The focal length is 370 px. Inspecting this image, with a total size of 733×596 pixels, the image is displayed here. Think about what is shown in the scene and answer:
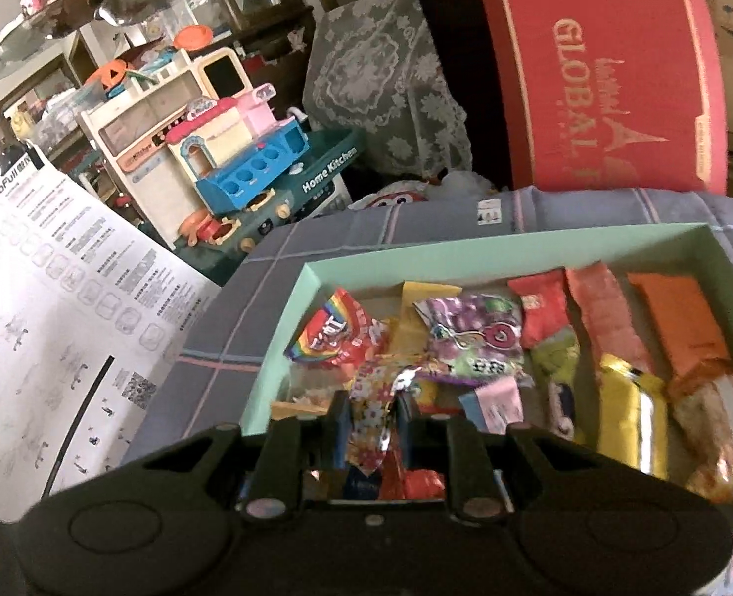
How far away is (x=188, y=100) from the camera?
2.307 feet

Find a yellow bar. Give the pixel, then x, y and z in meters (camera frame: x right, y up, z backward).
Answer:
(631, 411), at (0.152, -0.063, -0.163)

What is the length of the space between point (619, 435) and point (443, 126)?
2.552 feet

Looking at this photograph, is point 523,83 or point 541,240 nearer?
point 541,240

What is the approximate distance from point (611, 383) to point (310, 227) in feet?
1.426

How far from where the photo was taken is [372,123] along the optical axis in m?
0.896

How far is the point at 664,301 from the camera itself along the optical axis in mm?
216

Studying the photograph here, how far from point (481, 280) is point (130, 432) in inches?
19.01

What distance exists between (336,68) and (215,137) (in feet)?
1.362

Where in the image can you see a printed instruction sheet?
[62, 292]

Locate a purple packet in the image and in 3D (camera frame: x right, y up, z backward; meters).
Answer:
(473, 331), at (0.078, -0.025, -0.261)

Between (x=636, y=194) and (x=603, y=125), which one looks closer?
(x=636, y=194)

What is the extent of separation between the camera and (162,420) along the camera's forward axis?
14.09 inches

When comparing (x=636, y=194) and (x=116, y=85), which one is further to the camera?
(x=116, y=85)

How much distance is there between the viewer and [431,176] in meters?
0.909

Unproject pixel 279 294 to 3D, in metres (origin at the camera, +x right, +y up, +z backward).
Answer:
(-0.104, 0.004, -0.432)

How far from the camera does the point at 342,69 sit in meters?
0.882

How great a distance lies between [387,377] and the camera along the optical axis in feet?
0.487

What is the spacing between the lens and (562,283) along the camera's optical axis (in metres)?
0.275

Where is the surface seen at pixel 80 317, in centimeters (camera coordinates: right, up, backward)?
(-43.2, -2.4, -43.1)

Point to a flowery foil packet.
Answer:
[376, 416]

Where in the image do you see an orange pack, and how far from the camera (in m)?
(675,317), 0.204 m
